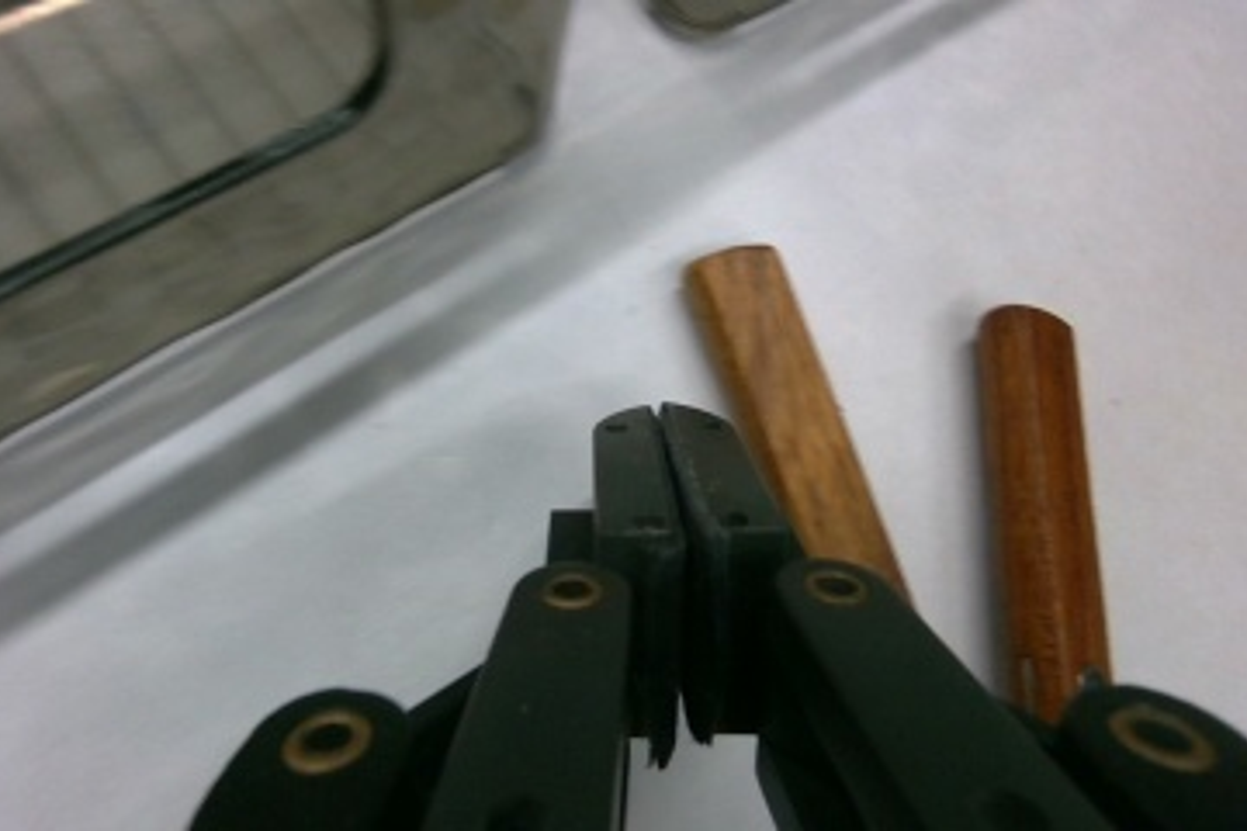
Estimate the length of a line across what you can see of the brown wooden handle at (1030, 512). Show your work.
Physical span ≈ 1.4 cm
Edge pixels: (996, 516), (1089, 506)
Span in the image = √((1089 - 996)² + (516 - 506)²) = 94 px
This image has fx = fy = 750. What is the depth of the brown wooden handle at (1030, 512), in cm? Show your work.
Depth = focal length · physical span / span in the image = 750 · 1.4 / 94 = 11.2 cm
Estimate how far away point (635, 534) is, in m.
0.066
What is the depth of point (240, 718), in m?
0.100
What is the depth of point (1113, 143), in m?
0.155
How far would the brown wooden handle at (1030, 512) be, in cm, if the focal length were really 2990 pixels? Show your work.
Depth = focal length · physical span / span in the image = 2990 · 1.4 / 94 = 44.5 cm
